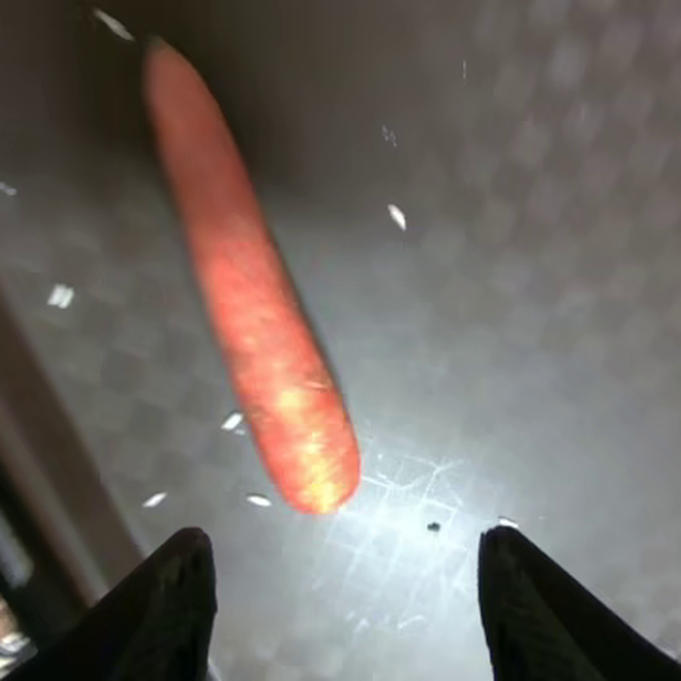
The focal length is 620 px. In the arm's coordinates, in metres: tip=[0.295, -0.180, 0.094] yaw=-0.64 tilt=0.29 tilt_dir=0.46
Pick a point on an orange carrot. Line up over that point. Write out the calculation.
Orange carrot: at (294, 409)
Going straight down, the gripper lands at: (307, 410)
Error right in the image: about -0.004 m
Error up in the image: about 0.001 m
Image right, in the arm's axes = (cos(yaw), sin(yaw)) = (cos(-0.64), sin(-0.64)) = (0.802, -0.597)
Image up, in the arm's axes = (-sin(yaw), cos(yaw)) = (0.597, 0.802)
Move = error right * image right + error up * image up = -0.004 * (0.802, -0.597) + 0.001 * (0.597, 0.802) = (-0.003, 0.003) m
Target = tip + move = (0.295, -0.180) + (-0.003, 0.003) = (0.292, -0.177) m
Length of the move = sqrt((-0.003)^2 + 0.003^2) = 0.004 m
Lined up before the move (within 0.02 m)? 0.004 < 0.02, so yes
